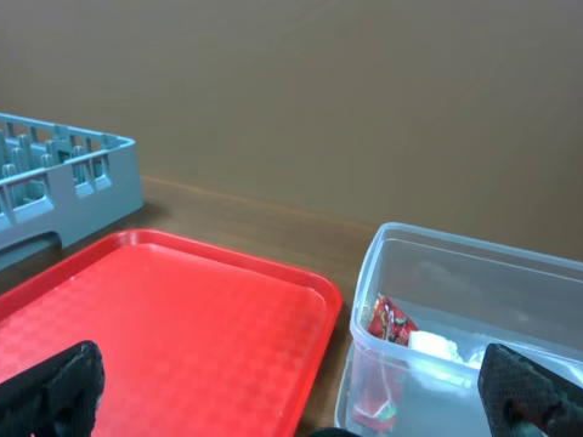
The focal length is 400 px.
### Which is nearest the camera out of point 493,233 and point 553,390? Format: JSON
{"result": "point 553,390"}

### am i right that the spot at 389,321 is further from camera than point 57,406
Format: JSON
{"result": true}

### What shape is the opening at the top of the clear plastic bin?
Rectangular with rounded corners

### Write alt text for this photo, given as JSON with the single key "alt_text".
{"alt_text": "A tabletop seen from between two black gripper fingers, with a tray, a slotted rack and a clear bin holding a few items."}

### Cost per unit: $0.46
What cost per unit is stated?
The stated cost is $0.46 per unit.

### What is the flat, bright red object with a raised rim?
It is a red tray.

